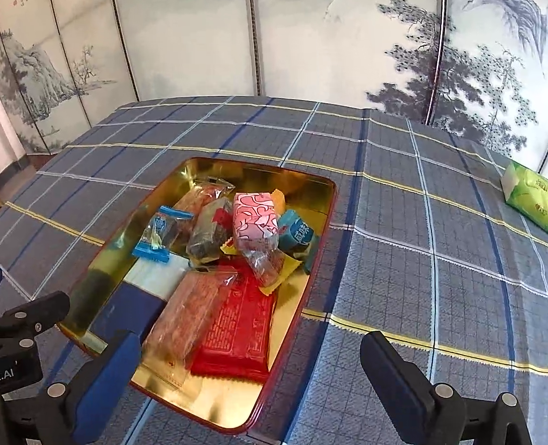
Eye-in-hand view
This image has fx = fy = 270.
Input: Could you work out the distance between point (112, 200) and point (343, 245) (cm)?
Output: 31.2 centimeters
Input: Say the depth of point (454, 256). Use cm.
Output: 25.9 centimeters
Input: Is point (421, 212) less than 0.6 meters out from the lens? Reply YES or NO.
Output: YES
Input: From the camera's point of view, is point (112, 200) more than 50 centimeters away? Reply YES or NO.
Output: NO
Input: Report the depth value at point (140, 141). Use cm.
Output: 47.3 centimeters
